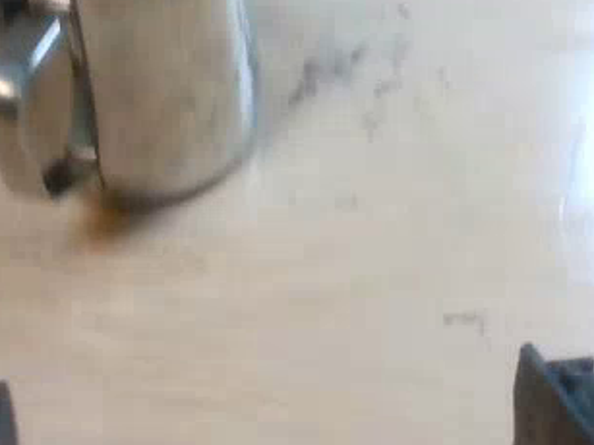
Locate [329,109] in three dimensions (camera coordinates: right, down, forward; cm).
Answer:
(1.1, -3.7, 39.0)

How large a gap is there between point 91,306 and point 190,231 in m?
0.04

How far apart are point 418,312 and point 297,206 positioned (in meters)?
0.05

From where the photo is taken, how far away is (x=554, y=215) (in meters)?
0.36

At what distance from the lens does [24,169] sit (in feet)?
1.01

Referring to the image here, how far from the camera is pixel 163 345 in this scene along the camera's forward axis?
33.4cm

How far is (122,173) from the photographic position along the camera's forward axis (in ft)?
1.15

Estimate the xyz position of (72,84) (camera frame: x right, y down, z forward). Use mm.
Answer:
(-60, -37, 316)

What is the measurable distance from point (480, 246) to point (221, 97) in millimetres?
89

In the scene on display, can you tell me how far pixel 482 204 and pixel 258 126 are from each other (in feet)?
0.25

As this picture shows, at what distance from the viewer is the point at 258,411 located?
32.0 centimetres

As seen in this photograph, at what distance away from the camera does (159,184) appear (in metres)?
0.36

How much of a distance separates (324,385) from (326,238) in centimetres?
5.1

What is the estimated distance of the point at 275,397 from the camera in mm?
323

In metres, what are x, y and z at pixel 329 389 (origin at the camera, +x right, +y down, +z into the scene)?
(0.009, 0.046, 0.325)

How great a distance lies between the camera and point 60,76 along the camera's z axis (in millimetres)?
307

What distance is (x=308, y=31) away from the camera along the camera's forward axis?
41.2 cm

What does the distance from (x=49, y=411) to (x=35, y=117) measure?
0.268ft
